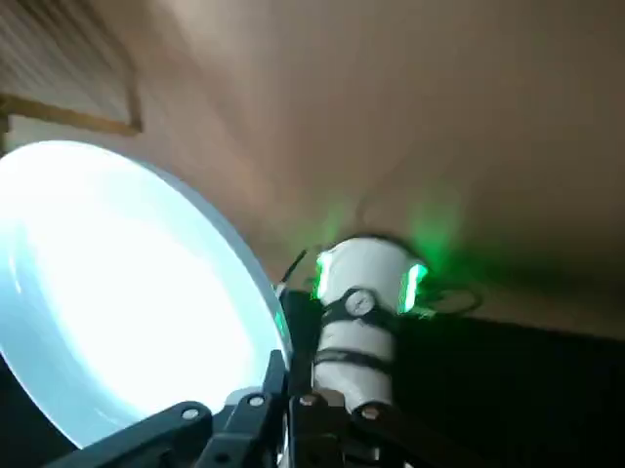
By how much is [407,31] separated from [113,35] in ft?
1.051

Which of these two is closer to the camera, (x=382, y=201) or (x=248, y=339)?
(x=248, y=339)

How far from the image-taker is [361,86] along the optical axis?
40.1cm

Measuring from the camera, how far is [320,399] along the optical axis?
10.8 centimetres

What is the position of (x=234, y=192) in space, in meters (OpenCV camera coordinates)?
(-0.126, -0.069, 0.606)

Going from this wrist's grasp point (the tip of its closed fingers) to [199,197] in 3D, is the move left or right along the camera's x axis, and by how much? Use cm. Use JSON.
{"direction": "left", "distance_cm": 3.2}

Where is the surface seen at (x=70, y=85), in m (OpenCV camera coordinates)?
(-0.321, -0.199, 0.495)

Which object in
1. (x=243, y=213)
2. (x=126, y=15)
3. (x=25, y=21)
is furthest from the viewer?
(x=243, y=213)

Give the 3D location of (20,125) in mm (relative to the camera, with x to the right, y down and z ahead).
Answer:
(-451, -171, 578)

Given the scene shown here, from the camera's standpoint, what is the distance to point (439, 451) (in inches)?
3.41

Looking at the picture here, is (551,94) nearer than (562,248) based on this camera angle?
Yes

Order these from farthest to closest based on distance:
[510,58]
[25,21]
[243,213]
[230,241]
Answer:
[243,213], [25,21], [510,58], [230,241]

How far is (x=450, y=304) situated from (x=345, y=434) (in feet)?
2.268

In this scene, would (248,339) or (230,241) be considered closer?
(230,241)

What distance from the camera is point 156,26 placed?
39.8cm

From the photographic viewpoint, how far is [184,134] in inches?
20.59

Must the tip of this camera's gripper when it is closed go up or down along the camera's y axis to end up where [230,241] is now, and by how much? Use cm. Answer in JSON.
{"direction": "up", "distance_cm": 5.3}

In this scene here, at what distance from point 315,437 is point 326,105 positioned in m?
0.398

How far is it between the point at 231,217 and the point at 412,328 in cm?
39.7

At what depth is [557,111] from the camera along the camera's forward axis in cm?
37.4

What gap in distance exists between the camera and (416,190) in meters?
0.510

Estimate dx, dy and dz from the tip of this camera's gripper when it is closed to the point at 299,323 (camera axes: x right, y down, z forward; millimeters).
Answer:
(-22, 130, 642)

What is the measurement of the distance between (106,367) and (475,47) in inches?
14.94

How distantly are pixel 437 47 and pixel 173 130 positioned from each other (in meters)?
0.354

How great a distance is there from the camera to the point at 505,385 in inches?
25.91

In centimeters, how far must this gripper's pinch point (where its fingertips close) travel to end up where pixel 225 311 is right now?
3.7

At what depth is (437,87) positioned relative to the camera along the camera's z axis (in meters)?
0.383
